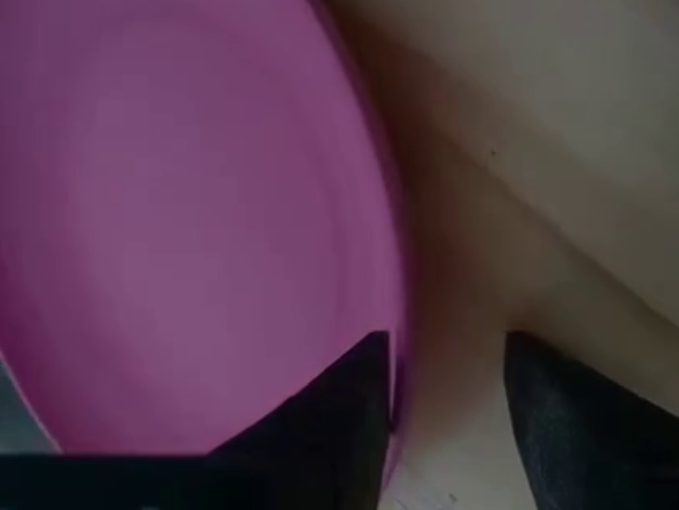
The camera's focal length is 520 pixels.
- depth from camera for point <131, 205>
Measure in centimeters.
- It's roughly 18 cm from the lens.
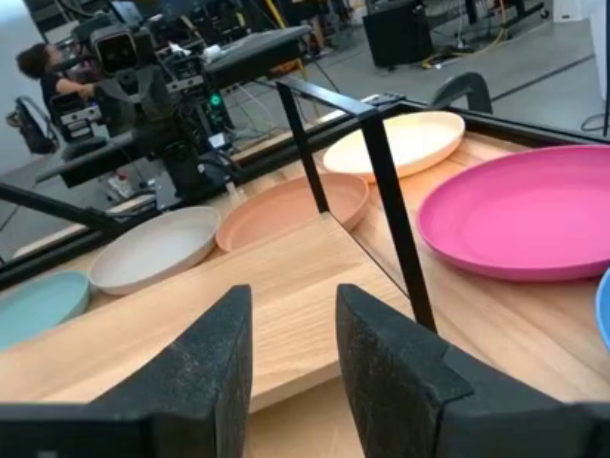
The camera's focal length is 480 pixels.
- depth from camera for point <340, 308>
Measure in centimeters.
- It's roughly 10 cm from the lens.
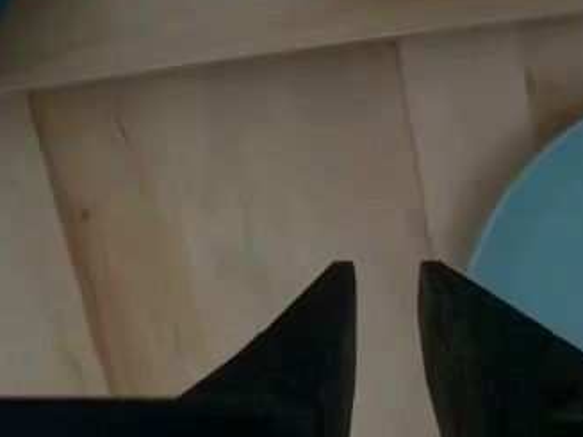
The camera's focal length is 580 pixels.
- depth from camera for point <131, 329>
Measure in centimeters.
- It's roughly 24 cm from the lens.
